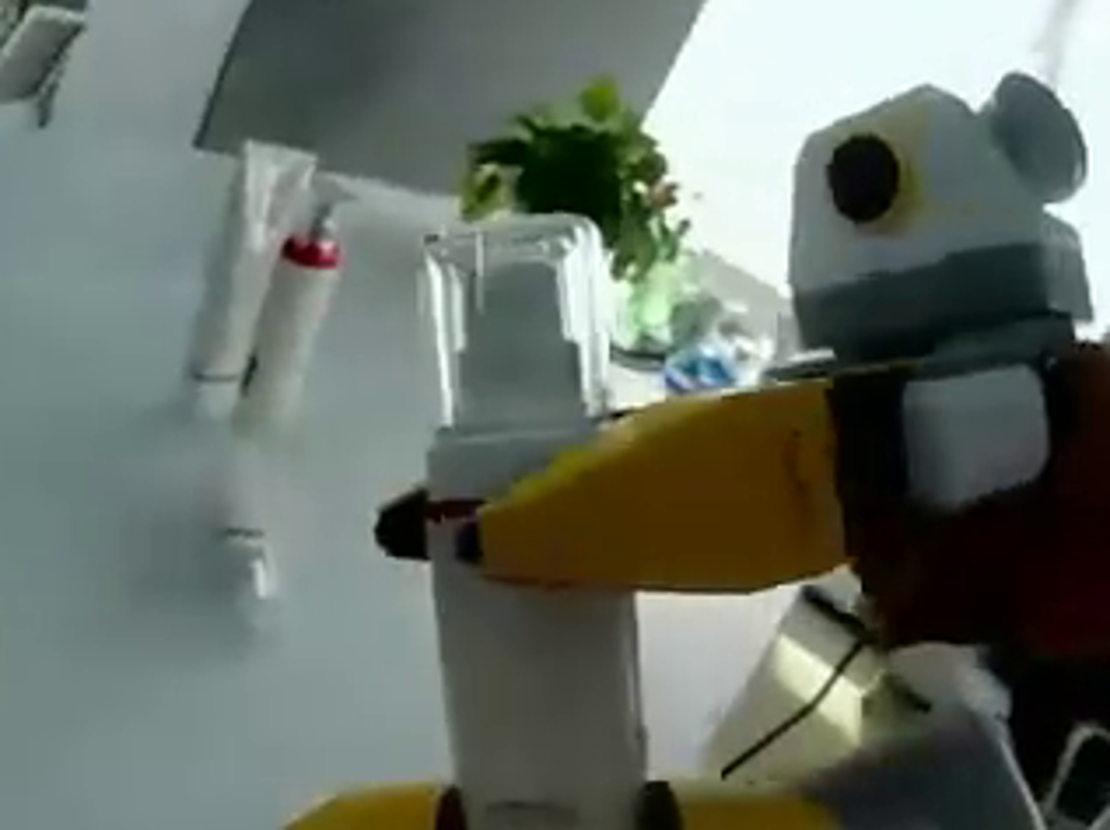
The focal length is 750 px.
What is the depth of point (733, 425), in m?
0.09
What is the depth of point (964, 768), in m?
0.22
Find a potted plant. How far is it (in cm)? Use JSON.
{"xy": [590, 162], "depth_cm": 110.6}
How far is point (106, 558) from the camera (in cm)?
30.9
